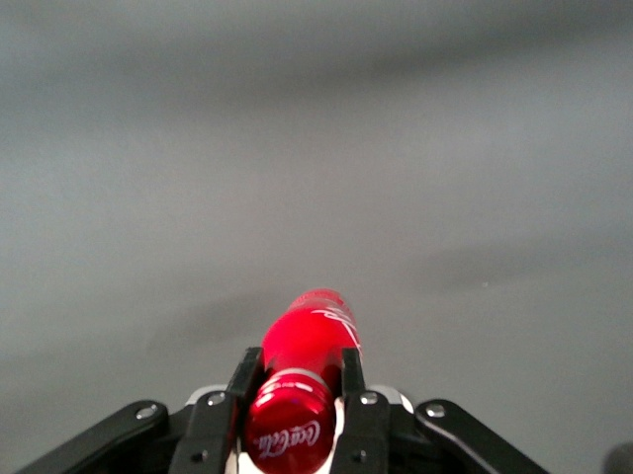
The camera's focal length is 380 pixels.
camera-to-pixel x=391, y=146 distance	49.7 cm
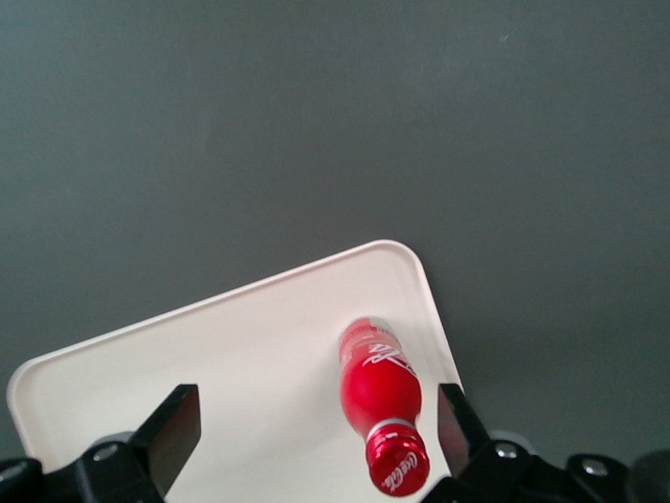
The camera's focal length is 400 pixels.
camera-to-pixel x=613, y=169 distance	36.1 cm
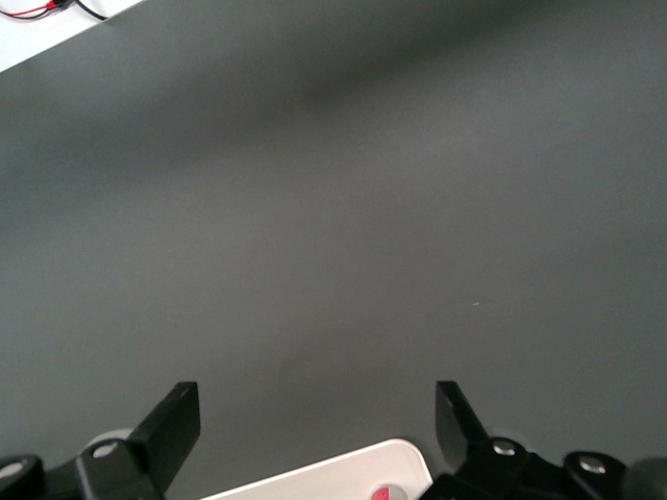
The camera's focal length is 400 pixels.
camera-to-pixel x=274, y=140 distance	49.6 cm
